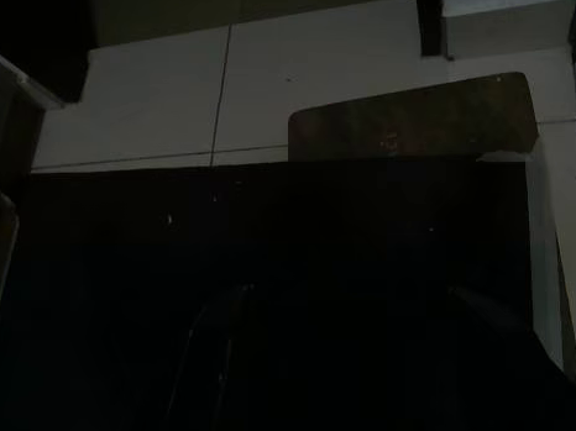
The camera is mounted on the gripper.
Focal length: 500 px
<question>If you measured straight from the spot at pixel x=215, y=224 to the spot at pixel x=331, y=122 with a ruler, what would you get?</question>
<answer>approx 268 mm</answer>
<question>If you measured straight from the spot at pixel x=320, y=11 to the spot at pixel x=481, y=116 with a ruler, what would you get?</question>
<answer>approx 388 mm</answer>
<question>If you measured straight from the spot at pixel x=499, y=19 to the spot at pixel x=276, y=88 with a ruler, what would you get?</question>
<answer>approx 395 mm</answer>
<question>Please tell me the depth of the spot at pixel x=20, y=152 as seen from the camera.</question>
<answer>Roughly 1044 mm.</answer>
